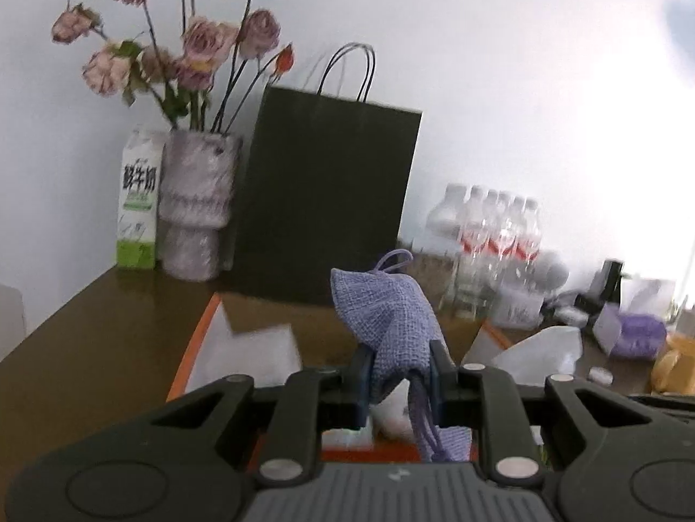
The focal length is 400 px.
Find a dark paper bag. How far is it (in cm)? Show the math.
Position in the image: (329, 164)
Edge pixels: (244, 185), (400, 216)
Apparent size = √((400 − 244)² + (216 − 185)²) = 159 px
True size ≈ 25.0 cm
Distance = focal length × true size ÷ apparent size = 400 × 25.0 ÷ 159 = 62.9 cm
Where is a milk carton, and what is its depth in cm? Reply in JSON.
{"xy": [144, 152], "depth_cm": 54.7}
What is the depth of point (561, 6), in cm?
70.6
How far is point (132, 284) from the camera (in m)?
0.53
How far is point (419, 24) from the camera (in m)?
0.67
